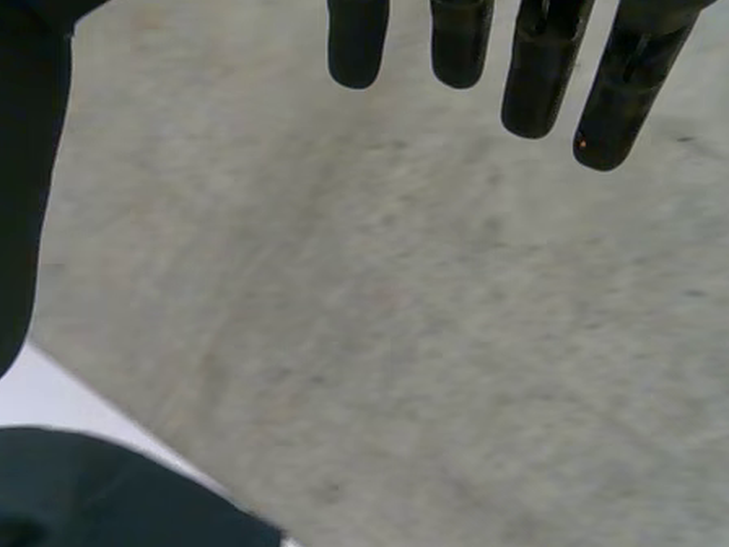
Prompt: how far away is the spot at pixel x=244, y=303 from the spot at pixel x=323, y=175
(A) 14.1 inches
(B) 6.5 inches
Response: (B) 6.5 inches

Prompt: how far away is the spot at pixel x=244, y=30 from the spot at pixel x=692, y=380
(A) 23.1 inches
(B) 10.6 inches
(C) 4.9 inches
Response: (A) 23.1 inches

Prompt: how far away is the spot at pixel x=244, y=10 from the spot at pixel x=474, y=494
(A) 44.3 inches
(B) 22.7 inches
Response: (B) 22.7 inches

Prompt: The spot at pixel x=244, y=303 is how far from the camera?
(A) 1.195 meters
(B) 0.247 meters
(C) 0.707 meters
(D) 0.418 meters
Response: (C) 0.707 meters

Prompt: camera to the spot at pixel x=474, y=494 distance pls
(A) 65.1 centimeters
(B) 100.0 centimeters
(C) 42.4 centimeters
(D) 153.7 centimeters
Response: (A) 65.1 centimeters

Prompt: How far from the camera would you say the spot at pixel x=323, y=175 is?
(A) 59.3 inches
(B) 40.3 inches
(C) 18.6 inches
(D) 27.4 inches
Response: (D) 27.4 inches

